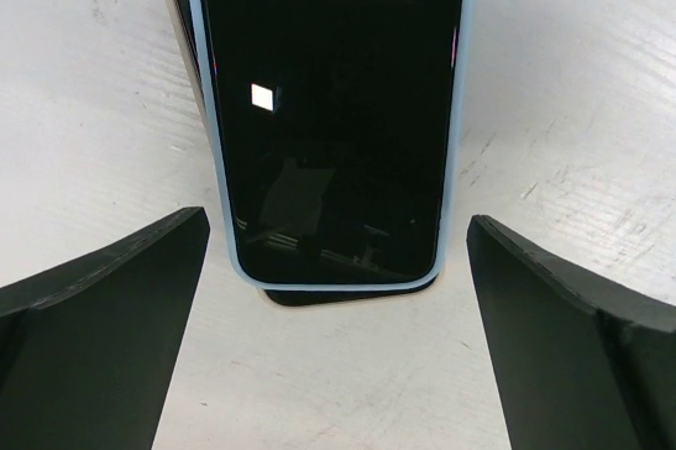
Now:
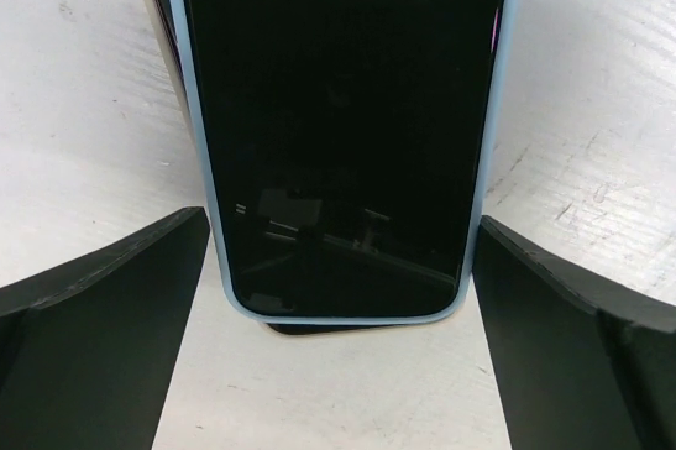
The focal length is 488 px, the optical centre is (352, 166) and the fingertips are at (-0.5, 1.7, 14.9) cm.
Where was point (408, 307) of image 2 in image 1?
[393, 274]
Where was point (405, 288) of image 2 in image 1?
[389, 254]
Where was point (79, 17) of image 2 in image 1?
[109, 21]
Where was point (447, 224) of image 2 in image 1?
[424, 196]
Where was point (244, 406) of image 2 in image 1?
[245, 382]
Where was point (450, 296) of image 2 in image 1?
[429, 262]
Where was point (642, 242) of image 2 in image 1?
[601, 220]
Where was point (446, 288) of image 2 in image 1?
[425, 255]
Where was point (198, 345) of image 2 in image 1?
[203, 321]
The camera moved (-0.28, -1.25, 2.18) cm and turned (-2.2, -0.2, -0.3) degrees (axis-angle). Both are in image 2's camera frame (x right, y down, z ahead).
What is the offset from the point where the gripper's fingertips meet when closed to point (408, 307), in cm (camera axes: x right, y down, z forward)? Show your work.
Same point in image 1: (393, 274)
Lens distortion: small
Without the rotation = (393, 274) rotated by (2.2, 0.2, 0.3) degrees = (394, 255)
Shift in y = 255 - 307 = -52 px
Pixels from centre = 255 - 166 = 89 px
Depth = (focal length × move down - pixels from centre × move ahead) / shift = (488 × (-1.25) - 89 × 2.18) / (-52) = (-610 - 194.02) / (-52) = -804.02 / (-52) = 15.5 cm
Right of the camera = (x - centre x) × depth / focal length = (408 - 352) × 15.5 / 488 = 1.8 cm
Down from the camera = (y - centre y) × depth / focal length = (307 - 166) × 15.5 / 488 = 4.5 cm
Offset = (right, down, depth) - fingertips = (1.8, 4.5, 15.5) - (-0.5, 1.7, 14.9) = (2.3, 2.8, 0.6) cm
Is that point where the fingertips would close? no
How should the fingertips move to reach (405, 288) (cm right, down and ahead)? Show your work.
Same point in image 1: (389, 254)
Lens distortion: small
Without the rotation = (389, 254) rotated by (2.2, 0.2, 0.3) degrees = (390, 235)
Shift in y = 235 - 288 = -53 px
Pixels from centre = 235 - 166 = 69 px
Depth = (focal length × move down - pixels from centre × move ahead) / shift = (488 × (-1.25) - 69 × 2.18) / (-53) = (-610 - 150.42) / (-53) = -760.42 / (-53) = 14.3 cm
Right of the camera = (x - centre x) × depth / focal length = (405 - 352) × 14.3 / 488 = 1.6 cm
Down from the camera = (y - centre y) × depth / focal length = (288 - 166) × 14.3 / 488 = 3.6 cm
Offset = (right, down, depth) - fingertips = (1.6, 3.6, 14.3) - (-0.5, 1.7, 14.9) = (2.1, 1.9, -0.6) cm
Is that point where the fingertips would close? maybe
